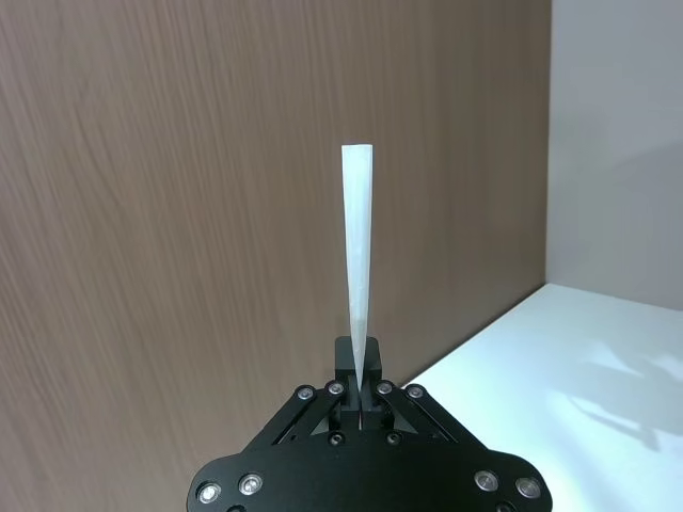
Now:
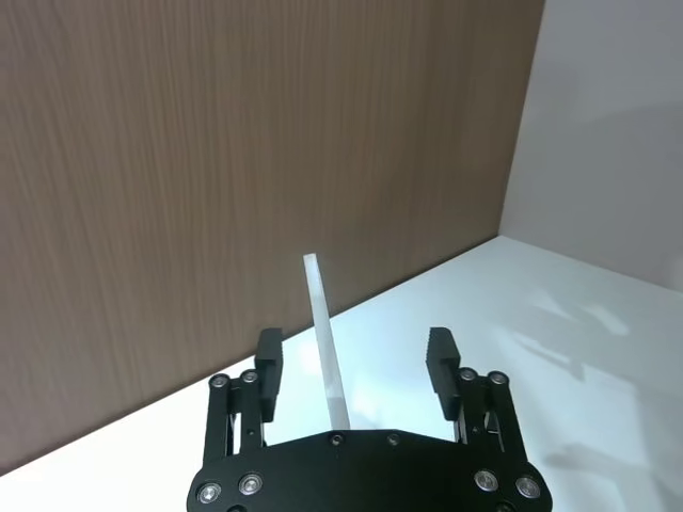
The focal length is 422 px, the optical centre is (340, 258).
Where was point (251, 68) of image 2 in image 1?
[279, 194]
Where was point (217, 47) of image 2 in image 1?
[247, 185]
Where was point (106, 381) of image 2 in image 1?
[179, 493]
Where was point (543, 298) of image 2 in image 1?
[602, 351]
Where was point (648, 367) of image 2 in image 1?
out of view
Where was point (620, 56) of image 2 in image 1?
[639, 99]
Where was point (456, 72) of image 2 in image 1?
[473, 144]
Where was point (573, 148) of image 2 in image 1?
[608, 191]
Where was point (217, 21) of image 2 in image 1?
[245, 164]
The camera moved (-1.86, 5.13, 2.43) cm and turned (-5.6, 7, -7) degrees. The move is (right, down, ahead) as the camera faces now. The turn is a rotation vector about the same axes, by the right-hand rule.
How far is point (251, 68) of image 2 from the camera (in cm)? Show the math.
Same point in image 1: (279, 194)
Lens distortion: small
Without the rotation = (279, 194) rotated by (5.6, -7, 7) degrees = (235, 138)
Disparity in y = 138 - 68 = 70 px
Pixels from centre = 138 - 258 = -120 px
Depth = (focal length * move down - pixels from centre * move ahead) / disparity = (422 * 5.13 - (-120) * 2.43) / 70 = (2164.86 - (-291.6)) / 70 = 2456.46 / 70 = 35.1 cm
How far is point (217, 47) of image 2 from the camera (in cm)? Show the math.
Same point in image 1: (247, 185)
Lens distortion: small
Without the rotation = (247, 185) rotated by (5.6, -7, 7) degrees = (201, 124)
Disparity in y = 124 - 47 = 77 px
Pixels from centre = 124 - 258 = -134 px
Depth = (focal length * move down - pixels from centre * move ahead) / disparity = (422 * 5.13 - (-134) * 2.43) / 77 = (2164.86 - (-325.62)) / 77 = 2490.48 / 77 = 32.3 cm
